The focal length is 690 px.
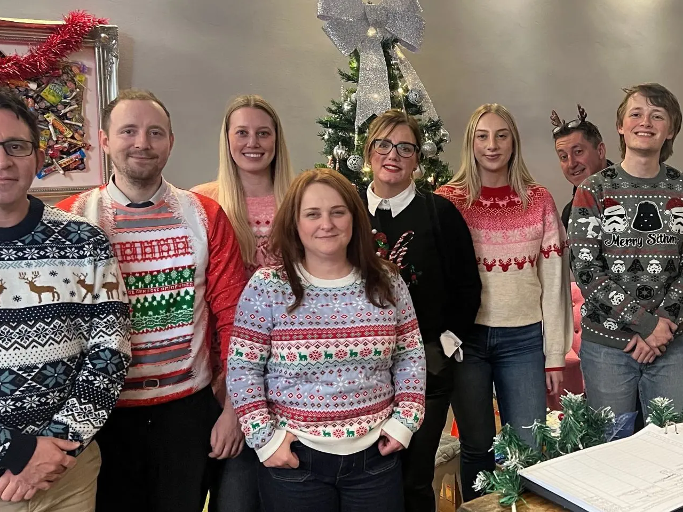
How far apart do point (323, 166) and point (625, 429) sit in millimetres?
1794

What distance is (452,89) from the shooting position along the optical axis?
411cm

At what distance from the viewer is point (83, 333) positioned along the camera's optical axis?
167 centimetres

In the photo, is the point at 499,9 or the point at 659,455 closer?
the point at 659,455

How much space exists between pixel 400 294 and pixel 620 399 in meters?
0.86

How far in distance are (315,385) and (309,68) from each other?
2.39 meters

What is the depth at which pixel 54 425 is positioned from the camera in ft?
5.25

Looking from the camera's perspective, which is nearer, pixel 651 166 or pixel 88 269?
pixel 88 269

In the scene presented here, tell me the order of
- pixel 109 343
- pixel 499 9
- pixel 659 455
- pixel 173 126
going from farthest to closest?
1. pixel 499 9
2. pixel 173 126
3. pixel 109 343
4. pixel 659 455

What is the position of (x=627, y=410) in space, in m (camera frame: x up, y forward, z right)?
(-0.51, 2.18, 0.94)

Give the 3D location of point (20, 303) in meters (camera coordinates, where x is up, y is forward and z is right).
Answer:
(-0.10, 1.57, -0.70)

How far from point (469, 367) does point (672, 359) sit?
0.66m

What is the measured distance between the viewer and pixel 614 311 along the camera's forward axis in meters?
2.11

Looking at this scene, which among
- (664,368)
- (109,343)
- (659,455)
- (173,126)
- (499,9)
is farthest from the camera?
(499,9)

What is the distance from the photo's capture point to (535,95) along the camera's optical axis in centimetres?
437

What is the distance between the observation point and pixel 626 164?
2.18 metres

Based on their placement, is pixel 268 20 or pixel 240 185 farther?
pixel 268 20

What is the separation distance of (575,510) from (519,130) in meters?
3.64

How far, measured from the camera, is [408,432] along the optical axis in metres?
1.82

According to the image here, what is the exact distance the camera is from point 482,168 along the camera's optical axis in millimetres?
2400

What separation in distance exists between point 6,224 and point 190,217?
0.45 meters

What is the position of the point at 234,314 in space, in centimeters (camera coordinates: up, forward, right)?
(-16, 190, -29)

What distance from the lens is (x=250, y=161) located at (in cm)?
222
